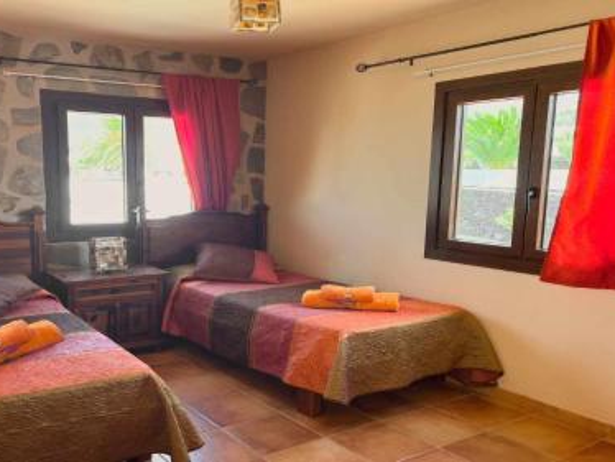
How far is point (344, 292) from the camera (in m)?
3.264
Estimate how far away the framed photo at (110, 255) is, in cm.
390.6
